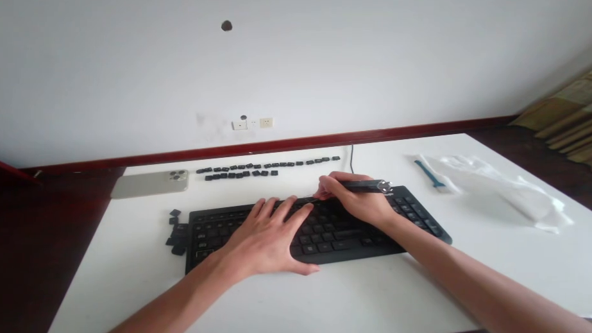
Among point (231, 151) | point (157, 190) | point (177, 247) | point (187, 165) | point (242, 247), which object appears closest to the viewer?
point (242, 247)

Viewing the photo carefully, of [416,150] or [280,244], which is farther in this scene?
[416,150]

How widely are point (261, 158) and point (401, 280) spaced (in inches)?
15.15

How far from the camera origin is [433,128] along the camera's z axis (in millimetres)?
1928

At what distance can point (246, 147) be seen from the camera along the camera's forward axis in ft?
4.095

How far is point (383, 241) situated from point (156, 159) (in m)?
1.550

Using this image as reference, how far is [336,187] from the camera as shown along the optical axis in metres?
0.321

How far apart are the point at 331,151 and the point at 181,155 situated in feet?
3.838

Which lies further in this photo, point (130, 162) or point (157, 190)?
point (130, 162)

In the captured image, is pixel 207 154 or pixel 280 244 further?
pixel 207 154

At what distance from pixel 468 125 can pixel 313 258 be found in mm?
2281

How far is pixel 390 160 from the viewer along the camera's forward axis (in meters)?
0.522

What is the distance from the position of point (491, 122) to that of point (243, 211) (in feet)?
8.060

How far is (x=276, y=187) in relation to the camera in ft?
1.377

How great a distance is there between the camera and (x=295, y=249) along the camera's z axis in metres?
0.313

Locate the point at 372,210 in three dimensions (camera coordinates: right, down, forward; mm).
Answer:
(107, 85, 309)

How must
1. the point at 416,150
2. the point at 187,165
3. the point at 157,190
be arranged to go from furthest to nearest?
the point at 416,150 → the point at 187,165 → the point at 157,190

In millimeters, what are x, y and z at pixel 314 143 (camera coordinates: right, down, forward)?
(110, -200, 1380)

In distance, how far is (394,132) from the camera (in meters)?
1.743

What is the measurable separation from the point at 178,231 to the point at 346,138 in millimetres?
1376

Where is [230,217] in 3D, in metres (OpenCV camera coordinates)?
(-0.121, 0.125, 0.346)

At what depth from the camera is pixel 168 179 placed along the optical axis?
1.325 ft

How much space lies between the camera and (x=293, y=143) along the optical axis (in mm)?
1300
